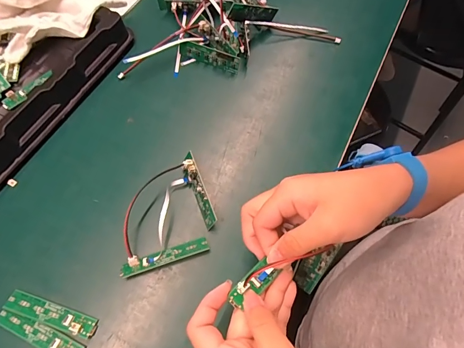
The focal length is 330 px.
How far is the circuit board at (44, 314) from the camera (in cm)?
29.0
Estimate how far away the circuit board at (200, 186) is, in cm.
33.6
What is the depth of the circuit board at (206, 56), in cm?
41.7
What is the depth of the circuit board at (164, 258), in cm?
31.4
